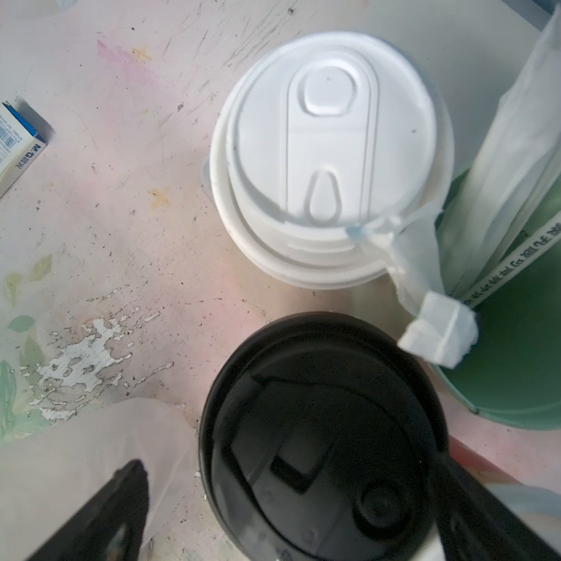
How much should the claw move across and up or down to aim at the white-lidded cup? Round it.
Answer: right by 0.02 metres and up by 0.08 metres
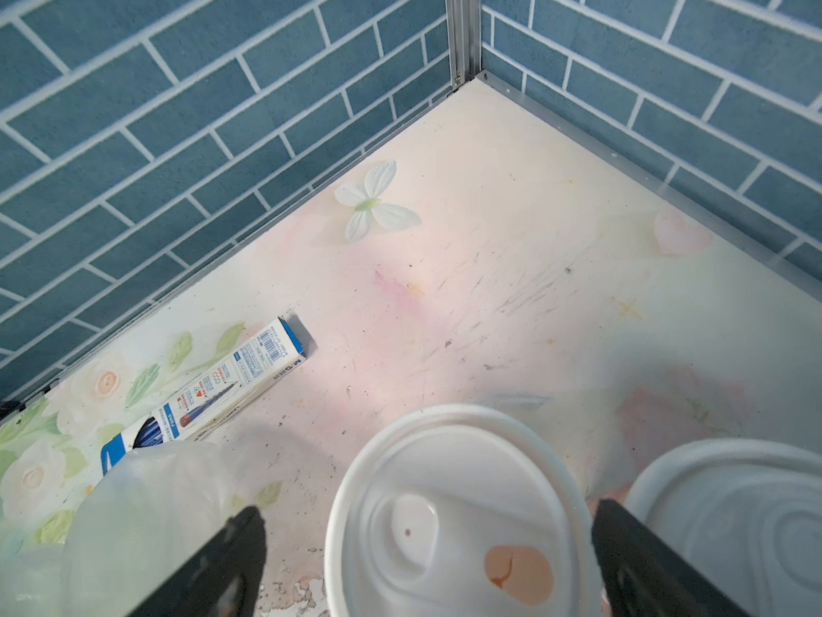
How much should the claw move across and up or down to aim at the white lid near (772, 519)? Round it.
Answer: right by 0.10 metres and down by 0.00 metres
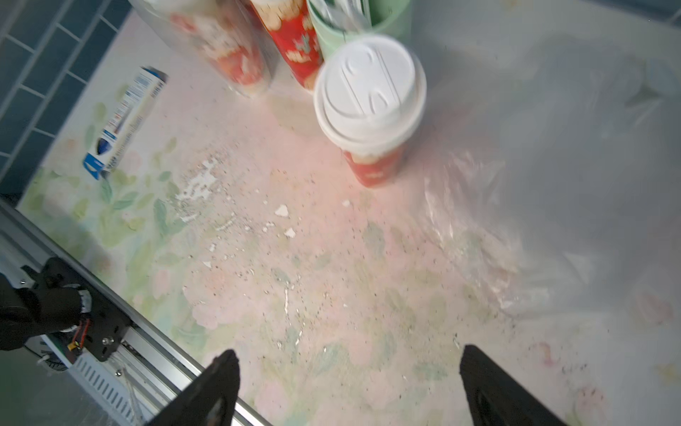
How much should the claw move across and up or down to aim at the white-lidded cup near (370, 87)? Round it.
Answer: right by 0.02 metres and up by 0.09 metres
